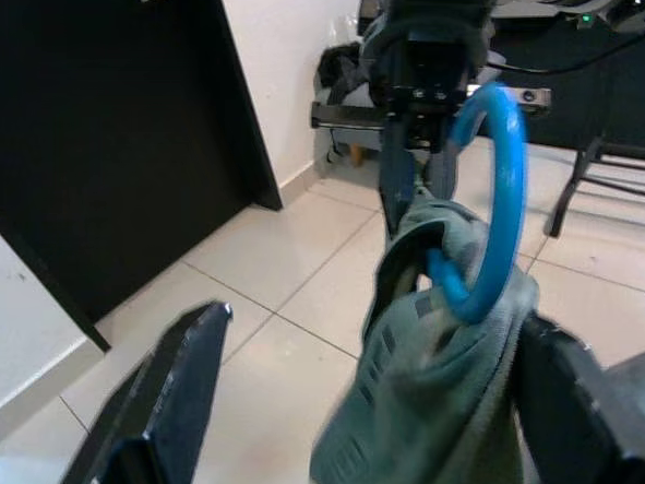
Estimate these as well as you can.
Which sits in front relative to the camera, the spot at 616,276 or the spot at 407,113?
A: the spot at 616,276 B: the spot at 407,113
B: the spot at 407,113
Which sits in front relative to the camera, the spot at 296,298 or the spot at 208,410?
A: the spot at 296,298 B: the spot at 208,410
B: the spot at 208,410
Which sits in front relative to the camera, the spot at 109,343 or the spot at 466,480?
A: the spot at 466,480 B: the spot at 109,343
A: the spot at 466,480
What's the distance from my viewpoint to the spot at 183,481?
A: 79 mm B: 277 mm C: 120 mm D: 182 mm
A: 79 mm
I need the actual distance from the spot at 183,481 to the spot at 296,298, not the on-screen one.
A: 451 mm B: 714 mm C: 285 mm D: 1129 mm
D: 1129 mm
